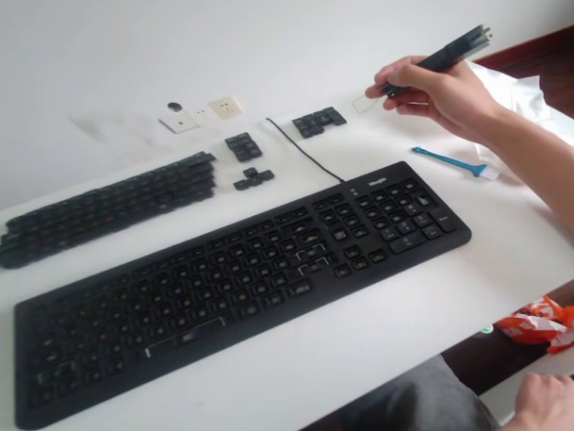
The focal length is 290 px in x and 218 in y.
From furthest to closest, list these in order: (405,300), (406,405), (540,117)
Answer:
(406,405) > (540,117) > (405,300)

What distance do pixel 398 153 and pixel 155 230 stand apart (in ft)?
0.98

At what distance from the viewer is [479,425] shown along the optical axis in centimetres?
29.6

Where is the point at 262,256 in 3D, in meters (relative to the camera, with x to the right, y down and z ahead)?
(-0.019, 0.054, 0.319)

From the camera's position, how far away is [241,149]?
0.44 meters

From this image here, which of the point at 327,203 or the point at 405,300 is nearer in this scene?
the point at 405,300

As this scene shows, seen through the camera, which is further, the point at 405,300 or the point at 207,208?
the point at 207,208

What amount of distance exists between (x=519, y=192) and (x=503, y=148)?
0.236 ft

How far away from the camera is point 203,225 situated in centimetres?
37.0

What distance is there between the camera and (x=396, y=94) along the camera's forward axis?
0.30m

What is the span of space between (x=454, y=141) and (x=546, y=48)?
6.695ft

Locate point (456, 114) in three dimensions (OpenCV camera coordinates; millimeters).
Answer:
(153, -127, 240)

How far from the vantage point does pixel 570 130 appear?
26.1 centimetres

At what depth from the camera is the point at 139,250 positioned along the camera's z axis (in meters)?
0.38

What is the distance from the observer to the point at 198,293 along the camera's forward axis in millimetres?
324

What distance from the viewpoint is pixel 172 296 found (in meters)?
0.33

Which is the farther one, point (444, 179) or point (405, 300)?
point (444, 179)

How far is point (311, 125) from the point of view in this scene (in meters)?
0.42

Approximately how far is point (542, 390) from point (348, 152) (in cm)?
46.5

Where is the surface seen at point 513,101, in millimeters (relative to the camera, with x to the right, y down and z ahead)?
(298, -209, 321)

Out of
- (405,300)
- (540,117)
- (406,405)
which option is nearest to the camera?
(405,300)

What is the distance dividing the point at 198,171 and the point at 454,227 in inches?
13.04

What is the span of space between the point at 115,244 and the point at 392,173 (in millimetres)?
319
